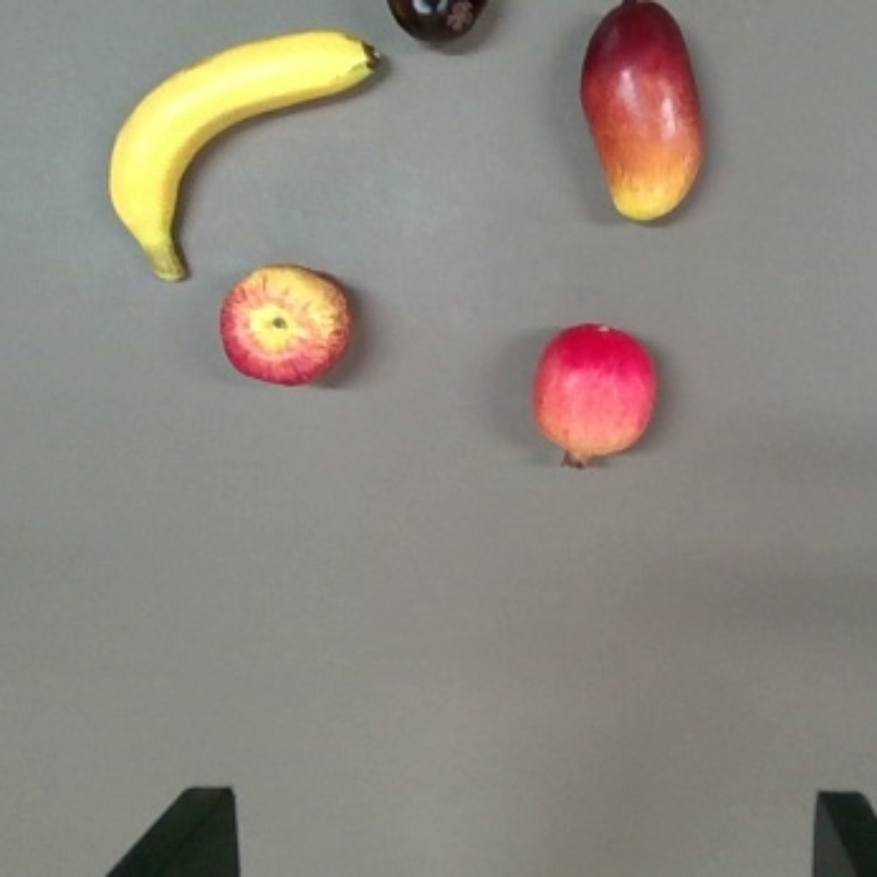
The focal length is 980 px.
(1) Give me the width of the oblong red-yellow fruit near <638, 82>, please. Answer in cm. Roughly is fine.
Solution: Somewhere near 6 cm.
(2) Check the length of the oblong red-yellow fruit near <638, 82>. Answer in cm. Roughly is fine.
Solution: Approximately 12 cm.
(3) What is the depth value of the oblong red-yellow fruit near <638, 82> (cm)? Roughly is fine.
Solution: Depth: 55 cm.
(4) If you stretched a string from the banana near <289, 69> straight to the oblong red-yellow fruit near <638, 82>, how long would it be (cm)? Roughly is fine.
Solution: About 20 cm apart.
